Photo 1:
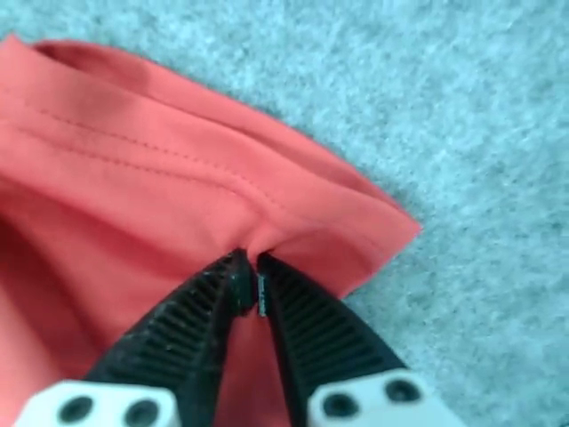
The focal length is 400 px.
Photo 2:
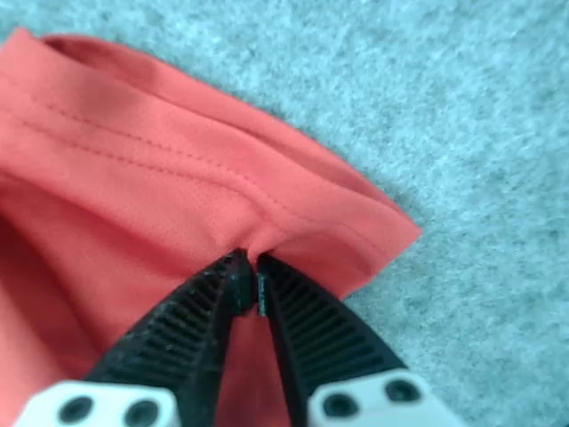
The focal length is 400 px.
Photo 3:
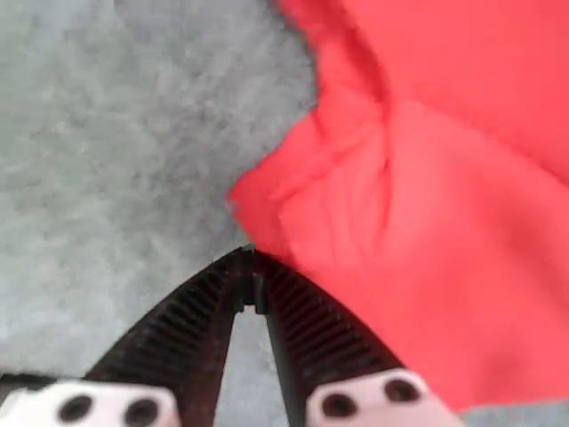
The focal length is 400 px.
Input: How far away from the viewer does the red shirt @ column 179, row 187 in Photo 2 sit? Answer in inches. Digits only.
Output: 4.3
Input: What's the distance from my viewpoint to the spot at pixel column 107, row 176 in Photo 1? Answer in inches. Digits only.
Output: 4.3
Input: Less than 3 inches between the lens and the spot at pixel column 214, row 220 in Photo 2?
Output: No
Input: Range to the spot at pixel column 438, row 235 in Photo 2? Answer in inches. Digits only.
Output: 4.6
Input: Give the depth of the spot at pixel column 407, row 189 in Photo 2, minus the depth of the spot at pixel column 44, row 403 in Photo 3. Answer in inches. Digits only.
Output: 1.5
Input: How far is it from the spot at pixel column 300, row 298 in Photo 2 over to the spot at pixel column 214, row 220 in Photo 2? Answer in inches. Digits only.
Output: 1.3
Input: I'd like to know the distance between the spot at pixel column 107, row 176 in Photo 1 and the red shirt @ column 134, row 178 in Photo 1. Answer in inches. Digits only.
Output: 0.3
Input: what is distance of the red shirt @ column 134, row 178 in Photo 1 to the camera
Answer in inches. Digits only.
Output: 4.3
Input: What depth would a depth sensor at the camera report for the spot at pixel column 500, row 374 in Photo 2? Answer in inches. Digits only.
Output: 5.4
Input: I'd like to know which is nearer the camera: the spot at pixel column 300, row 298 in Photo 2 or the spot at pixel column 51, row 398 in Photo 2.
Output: spot at pixel column 51, row 398 in Photo 2
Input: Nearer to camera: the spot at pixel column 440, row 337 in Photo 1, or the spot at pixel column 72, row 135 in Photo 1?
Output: spot at pixel column 72, row 135 in Photo 1
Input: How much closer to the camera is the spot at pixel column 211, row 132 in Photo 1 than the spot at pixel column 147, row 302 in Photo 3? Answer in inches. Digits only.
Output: 1.5
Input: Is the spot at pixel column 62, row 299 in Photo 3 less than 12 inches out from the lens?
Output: Yes
